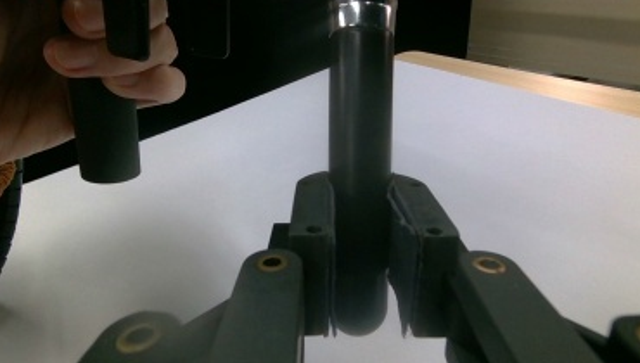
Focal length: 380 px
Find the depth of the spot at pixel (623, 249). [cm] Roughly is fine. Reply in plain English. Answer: The camera is separated from the spot at pixel (623, 249) by 21 cm.
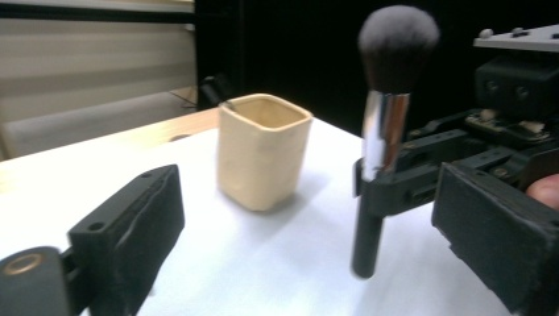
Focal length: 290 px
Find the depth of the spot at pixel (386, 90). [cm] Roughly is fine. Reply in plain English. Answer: The camera is separated from the spot at pixel (386, 90) by 14 cm.
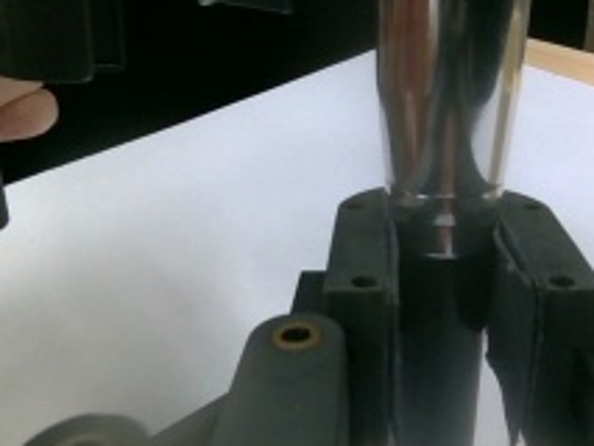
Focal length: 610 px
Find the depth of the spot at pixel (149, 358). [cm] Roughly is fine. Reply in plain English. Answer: The camera is separated from the spot at pixel (149, 358) by 30 cm.
